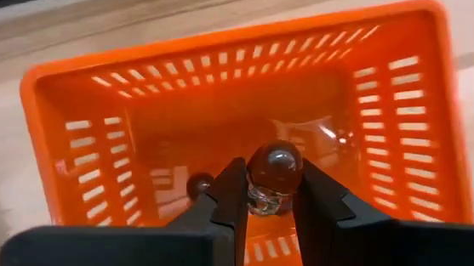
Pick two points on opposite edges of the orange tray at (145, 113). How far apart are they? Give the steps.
Actual span ~ 15.0 cm
Edges: (38, 166), (456, 109)
Apparent span = sqrt((456 - 38)**2 + (166 - 109)**2) = 422 px
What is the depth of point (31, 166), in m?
0.143
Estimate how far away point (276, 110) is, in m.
0.152
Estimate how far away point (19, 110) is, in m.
0.142
